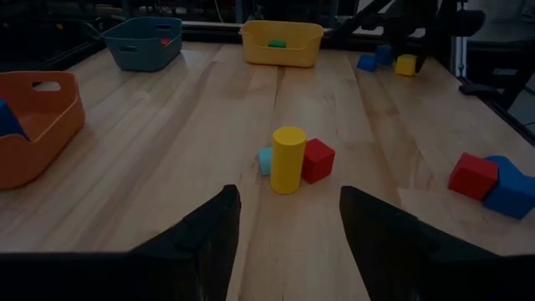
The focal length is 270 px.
**Pushing the red block at pixel (474, 174) away from the light-blue block at pixel (264, 151): left or right, camera view?**
Right.

**In standard image pixel coordinates, would the check x(the red block at pixel (474, 174)) > x(the yellow cylinder at pixel (288, 136)) pass?**
Yes.

